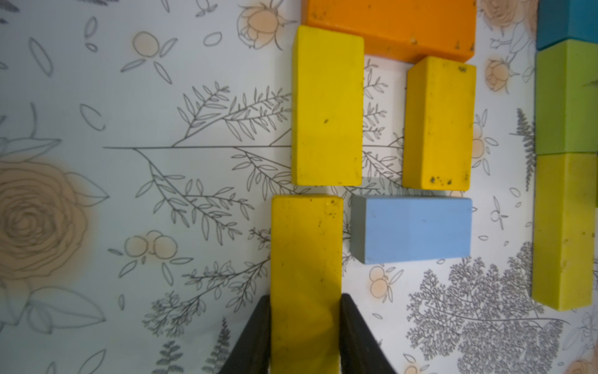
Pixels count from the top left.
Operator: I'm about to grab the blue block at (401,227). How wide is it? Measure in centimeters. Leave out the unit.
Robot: 2.8
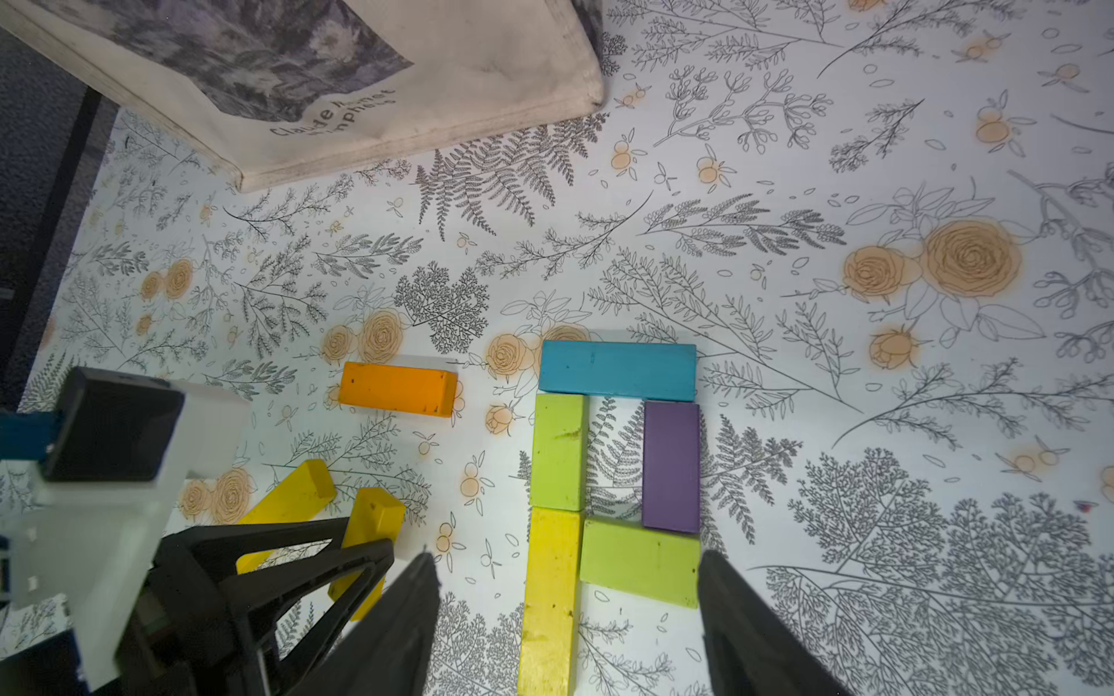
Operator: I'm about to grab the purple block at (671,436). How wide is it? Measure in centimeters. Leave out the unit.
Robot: 2.8
